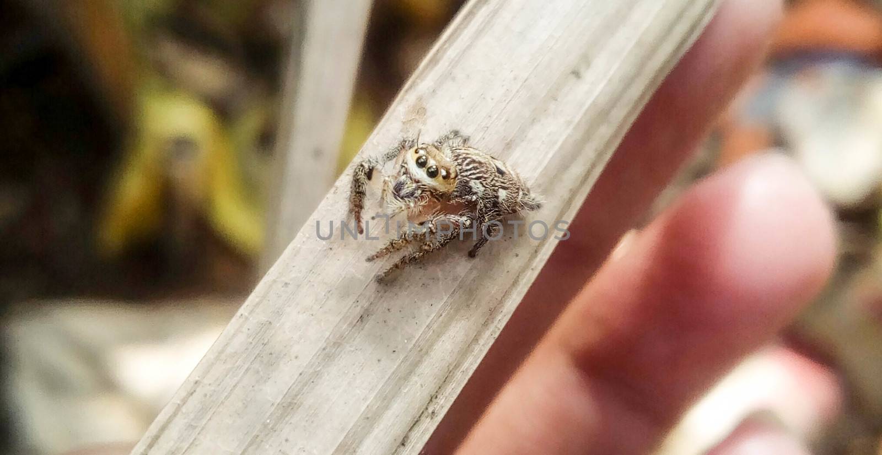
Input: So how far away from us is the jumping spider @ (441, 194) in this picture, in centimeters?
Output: 4.2
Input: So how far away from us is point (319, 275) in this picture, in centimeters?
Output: 3.8
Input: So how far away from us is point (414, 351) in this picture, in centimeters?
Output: 3.7
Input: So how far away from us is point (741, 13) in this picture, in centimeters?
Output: 5.2
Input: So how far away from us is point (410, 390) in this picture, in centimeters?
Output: 3.7
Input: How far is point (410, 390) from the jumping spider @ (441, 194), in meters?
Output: 0.013
